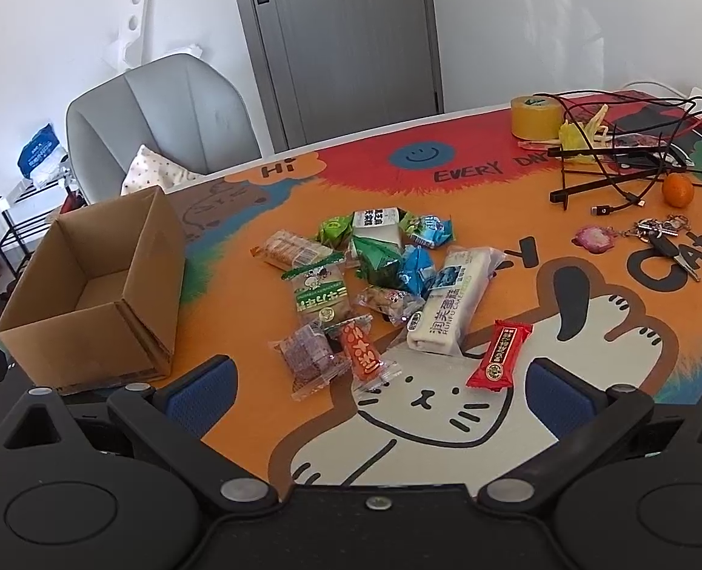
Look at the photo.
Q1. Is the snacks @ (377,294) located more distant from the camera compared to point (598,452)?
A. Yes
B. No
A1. A.

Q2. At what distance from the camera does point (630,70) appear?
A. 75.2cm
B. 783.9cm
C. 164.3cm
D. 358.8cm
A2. A.

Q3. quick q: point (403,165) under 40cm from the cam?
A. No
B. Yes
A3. A.

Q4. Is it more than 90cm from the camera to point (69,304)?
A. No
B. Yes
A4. A.

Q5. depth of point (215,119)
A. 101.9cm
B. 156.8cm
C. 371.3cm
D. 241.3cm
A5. A.

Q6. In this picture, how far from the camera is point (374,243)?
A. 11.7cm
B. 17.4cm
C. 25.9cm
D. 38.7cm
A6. D.

